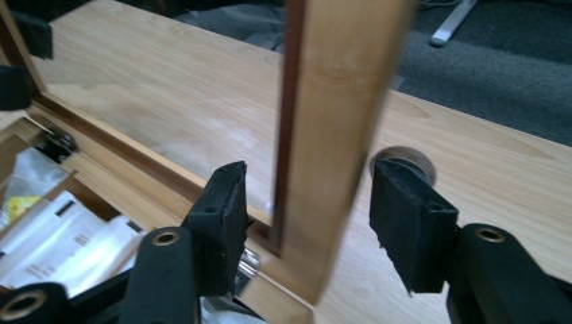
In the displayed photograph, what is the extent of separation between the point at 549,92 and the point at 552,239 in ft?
4.268

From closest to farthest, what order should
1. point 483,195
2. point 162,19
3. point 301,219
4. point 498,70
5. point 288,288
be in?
point 301,219 < point 288,288 < point 483,195 < point 162,19 < point 498,70

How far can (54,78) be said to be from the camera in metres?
0.357

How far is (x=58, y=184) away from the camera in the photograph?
0.529 ft

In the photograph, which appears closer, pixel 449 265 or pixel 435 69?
pixel 449 265

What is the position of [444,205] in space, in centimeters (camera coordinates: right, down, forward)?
(3.8, 1.0, 6.9)

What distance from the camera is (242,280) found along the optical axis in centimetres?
12.1

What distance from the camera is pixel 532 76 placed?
1.184 meters

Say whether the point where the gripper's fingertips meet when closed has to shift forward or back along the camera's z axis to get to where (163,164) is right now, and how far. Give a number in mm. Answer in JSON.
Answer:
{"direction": "forward", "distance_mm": 28}

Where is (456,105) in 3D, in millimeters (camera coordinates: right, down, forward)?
(666, -218, 1135)

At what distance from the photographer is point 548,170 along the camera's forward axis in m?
0.216

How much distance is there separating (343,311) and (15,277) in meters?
0.177

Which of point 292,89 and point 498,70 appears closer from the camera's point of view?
point 292,89

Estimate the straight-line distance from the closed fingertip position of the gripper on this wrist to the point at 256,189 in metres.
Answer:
0.126

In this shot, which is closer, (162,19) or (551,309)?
(551,309)

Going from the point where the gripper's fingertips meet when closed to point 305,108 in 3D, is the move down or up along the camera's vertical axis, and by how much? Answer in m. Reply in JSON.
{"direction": "up", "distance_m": 0.019}

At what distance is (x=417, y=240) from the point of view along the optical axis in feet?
0.230

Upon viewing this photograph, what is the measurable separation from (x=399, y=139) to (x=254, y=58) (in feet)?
0.624

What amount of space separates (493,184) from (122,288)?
0.795ft

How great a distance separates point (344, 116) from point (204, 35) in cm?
37.0

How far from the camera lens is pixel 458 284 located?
0.066 metres

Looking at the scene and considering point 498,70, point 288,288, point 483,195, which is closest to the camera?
point 288,288

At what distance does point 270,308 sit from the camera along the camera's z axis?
0.113m

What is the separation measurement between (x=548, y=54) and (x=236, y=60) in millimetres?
1527

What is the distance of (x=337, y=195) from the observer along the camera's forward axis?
80 millimetres

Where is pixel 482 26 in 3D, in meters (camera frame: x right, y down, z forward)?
(0.959, -0.661, 1.417)

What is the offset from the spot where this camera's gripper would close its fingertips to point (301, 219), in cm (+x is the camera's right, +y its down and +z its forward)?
(-0.4, 1.2, -2.0)
